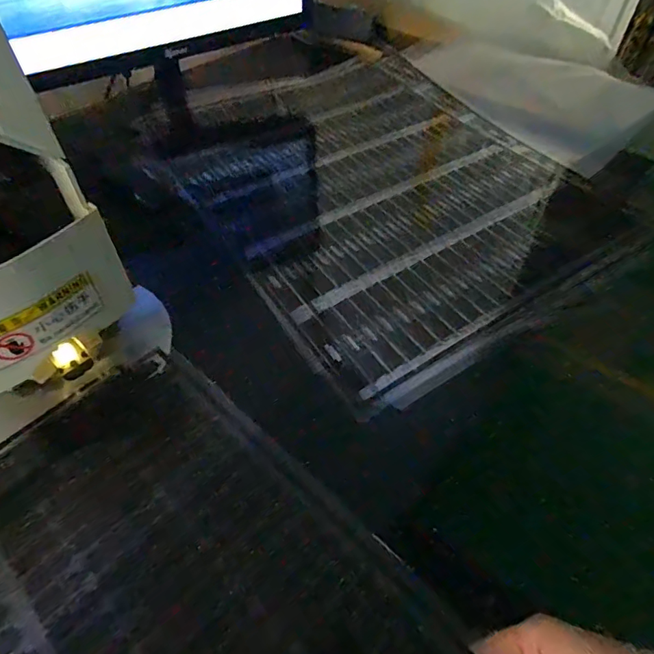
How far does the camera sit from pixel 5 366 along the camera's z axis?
29.7 cm

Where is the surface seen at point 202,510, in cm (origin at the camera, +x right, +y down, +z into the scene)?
(-8.4, 12.2, 31.9)

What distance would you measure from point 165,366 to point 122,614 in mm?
169

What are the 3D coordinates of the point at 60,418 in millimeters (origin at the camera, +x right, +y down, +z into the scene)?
(-205, 69, 358)

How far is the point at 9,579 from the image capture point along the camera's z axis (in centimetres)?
29.2

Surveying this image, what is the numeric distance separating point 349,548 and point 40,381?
0.885 feet

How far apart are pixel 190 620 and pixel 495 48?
830mm

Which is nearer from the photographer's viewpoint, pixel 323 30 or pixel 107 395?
pixel 107 395

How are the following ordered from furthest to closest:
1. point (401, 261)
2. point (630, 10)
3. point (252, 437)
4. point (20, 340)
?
point (630, 10)
point (401, 261)
point (252, 437)
point (20, 340)

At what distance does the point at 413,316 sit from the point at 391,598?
0.718ft

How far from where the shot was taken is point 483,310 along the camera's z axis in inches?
16.70

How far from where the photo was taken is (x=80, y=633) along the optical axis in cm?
27.4

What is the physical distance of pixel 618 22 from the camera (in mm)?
744

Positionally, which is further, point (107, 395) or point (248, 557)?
point (107, 395)

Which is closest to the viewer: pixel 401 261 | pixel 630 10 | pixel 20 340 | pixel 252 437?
pixel 20 340

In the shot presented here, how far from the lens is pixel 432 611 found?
0.945 feet

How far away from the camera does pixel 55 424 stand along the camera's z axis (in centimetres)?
35.5

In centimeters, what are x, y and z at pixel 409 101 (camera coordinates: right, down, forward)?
(13.2, -36.2, 70.4)

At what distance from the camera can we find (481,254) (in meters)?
0.475

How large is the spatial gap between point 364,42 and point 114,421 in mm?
765

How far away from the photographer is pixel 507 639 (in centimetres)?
28.4

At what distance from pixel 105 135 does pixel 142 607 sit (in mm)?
546

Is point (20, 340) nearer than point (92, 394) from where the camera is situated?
Yes
